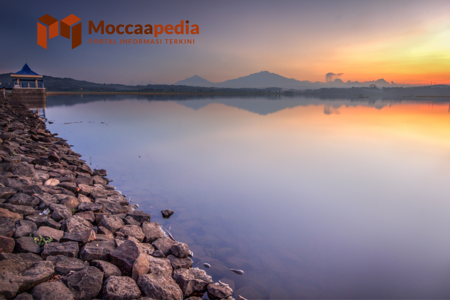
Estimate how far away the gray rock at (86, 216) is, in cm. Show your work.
Endpoints: (75, 213), (94, 221)
Actual size ≈ 28.2 cm
Apparent size = sqrt((94 - 75)^2 + (221 - 213)^2) = 21 px
Focal length ≈ 260 px
Distance from the camera = focal length * actual size / apparent size = 260 * 28.2 / 21 = 349.1 cm
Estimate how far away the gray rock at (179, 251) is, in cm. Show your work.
Endpoints: (170, 250), (188, 250)
Actual size ≈ 22.4 cm
Apparent size = 188 - 170 = 18 px
Distance from the camera = focal length * actual size / apparent size = 260 * 22.4 / 18 = 323.6 cm
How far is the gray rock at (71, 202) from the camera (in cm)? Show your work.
Endpoints: (62, 199), (77, 207)
Actual size ≈ 25.2 cm
Apparent size = sqrt((77 - 62)^2 + (207 - 199)^2) = 17 px
Distance from the camera = focal length * actual size / apparent size = 260 * 25.2 / 17 = 385.4 cm
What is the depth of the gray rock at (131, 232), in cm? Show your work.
Endpoints: (118, 230), (144, 237)
Actual size ≈ 36.7 cm
Apparent size = sqrt((144 - 118)^2 + (237 - 230)^2) = 27 px
Distance from the camera = focal length * actual size / apparent size = 260 * 36.7 / 27 = 353.4 cm
